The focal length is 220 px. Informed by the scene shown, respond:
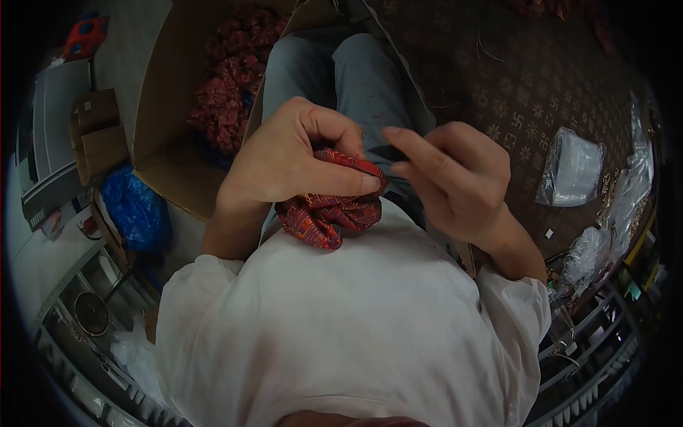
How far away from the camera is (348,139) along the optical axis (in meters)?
0.137

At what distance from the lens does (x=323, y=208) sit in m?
0.164

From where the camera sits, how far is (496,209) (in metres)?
0.115

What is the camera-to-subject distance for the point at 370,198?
17.1 cm

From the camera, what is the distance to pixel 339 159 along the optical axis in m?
0.139

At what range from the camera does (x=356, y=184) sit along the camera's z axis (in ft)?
0.451

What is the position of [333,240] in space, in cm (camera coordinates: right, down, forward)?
(-0.6, 2.0, 16.5)

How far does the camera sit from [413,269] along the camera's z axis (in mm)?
175

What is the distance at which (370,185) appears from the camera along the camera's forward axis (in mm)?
144

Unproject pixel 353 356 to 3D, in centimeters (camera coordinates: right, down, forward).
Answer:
(0.9, 10.2, 13.3)

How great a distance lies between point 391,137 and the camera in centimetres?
13.2
